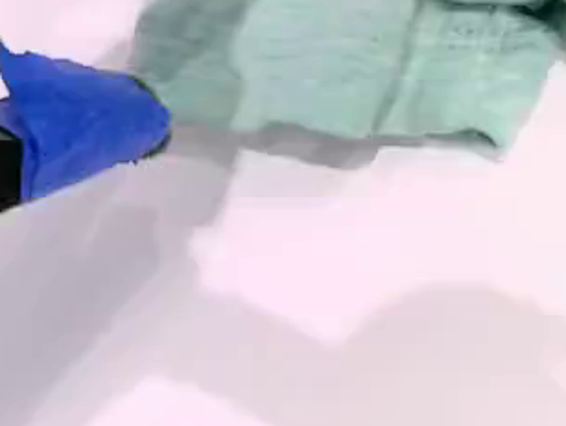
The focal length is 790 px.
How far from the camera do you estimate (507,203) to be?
0.410 feet

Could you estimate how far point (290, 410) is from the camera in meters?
0.135

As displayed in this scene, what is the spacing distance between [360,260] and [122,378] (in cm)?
5.3

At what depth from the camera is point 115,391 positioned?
153 mm

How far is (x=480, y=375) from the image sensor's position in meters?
0.122

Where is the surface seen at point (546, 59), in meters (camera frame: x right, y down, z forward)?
(0.040, -0.026, 0.123)

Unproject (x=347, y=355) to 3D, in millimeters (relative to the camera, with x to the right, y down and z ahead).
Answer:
(10, 25, 133)

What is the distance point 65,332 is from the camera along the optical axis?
163 millimetres

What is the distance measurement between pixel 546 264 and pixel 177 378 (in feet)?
0.222

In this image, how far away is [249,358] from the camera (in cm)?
14.1

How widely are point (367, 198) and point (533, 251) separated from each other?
0.092ft

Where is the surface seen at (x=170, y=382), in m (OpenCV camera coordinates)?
(-0.021, 0.033, 0.148)

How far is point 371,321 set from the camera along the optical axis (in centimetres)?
13.2

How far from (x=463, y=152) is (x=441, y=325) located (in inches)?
1.19

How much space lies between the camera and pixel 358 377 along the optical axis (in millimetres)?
131

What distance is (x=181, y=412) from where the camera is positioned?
145mm

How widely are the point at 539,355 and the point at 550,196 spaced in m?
0.025
